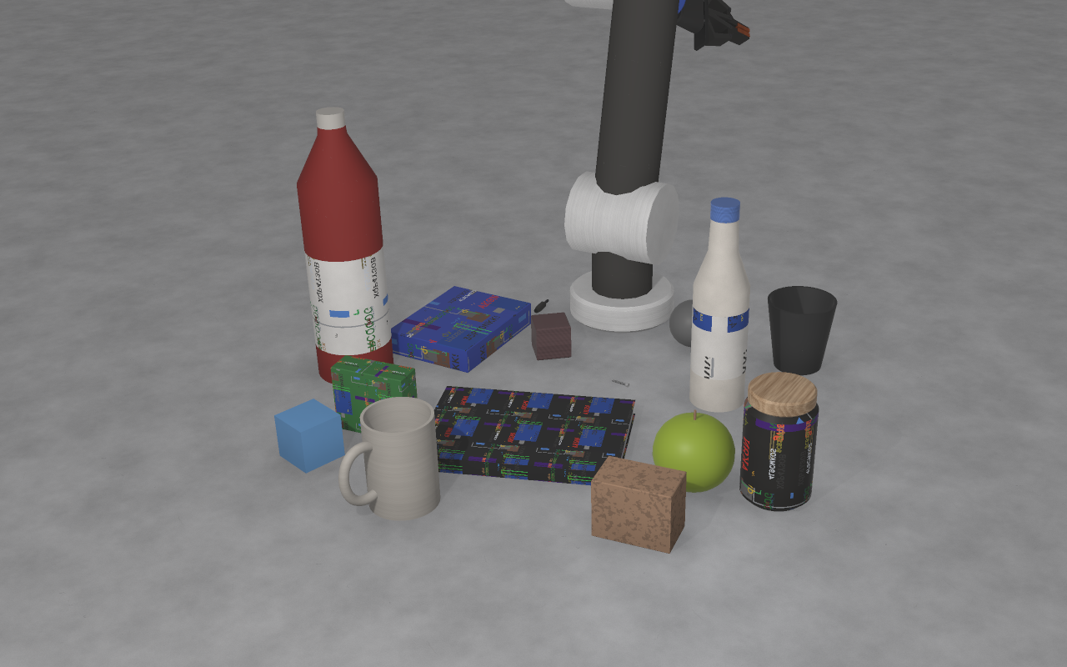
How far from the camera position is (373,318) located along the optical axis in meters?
1.390

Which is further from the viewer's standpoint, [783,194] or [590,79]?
[590,79]

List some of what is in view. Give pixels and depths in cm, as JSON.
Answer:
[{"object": "book", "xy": [529, 433], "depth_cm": 127.6}, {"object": "jar", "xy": [778, 441], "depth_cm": 113.1}]

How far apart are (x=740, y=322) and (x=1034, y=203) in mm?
811

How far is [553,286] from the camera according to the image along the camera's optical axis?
1647 mm

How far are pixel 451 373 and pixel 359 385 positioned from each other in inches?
6.59

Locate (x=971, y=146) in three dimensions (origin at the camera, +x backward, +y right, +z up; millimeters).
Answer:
(-2119, 752, 321)

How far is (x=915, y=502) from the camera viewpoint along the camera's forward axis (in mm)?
1180

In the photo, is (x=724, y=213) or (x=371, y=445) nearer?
(x=371, y=445)

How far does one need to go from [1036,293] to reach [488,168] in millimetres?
907

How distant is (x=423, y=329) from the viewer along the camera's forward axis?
1.475m

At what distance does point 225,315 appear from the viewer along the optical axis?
1.594m

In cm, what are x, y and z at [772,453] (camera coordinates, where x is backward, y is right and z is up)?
(-113.9, 22.0, -11.0)

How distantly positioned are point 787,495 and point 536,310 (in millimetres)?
508

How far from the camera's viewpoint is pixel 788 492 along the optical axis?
45.51 inches

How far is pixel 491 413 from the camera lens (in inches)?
51.83

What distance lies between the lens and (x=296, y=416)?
1.261 meters

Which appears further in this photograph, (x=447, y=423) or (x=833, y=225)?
(x=833, y=225)
